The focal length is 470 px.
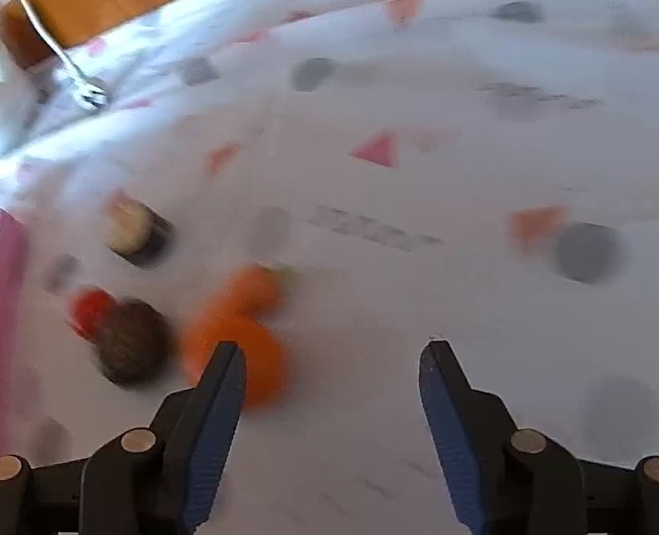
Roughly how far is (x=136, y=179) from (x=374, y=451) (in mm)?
241

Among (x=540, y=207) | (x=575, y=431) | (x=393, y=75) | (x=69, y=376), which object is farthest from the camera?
(x=393, y=75)

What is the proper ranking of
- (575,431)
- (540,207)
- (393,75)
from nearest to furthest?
(575,431), (540,207), (393,75)

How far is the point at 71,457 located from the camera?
0.201 meters

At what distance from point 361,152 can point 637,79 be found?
15.5 cm

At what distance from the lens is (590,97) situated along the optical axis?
0.655 feet

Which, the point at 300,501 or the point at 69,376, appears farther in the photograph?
the point at 69,376

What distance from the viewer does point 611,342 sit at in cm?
14.5

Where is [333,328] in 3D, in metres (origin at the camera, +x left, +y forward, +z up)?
(-0.002, 0.193, -0.025)

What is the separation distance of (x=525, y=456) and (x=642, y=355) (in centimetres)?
10.1

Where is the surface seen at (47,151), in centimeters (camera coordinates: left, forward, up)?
(26.6, 36.7, 10.3)

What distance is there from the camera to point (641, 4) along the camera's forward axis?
0.193m

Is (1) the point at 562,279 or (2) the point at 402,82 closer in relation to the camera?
(1) the point at 562,279

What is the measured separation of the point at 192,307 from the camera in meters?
0.224

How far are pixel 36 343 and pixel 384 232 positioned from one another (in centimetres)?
22.8

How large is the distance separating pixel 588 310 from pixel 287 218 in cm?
14.8

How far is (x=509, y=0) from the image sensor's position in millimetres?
232

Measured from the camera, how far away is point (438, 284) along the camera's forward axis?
7.31 inches

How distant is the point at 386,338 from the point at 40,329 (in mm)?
223

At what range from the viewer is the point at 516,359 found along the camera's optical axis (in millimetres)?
158

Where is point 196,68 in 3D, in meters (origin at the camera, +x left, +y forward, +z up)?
(0.100, 0.314, 0.147)

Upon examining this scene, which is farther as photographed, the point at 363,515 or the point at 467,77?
the point at 467,77

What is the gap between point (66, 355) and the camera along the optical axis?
23.8 centimetres
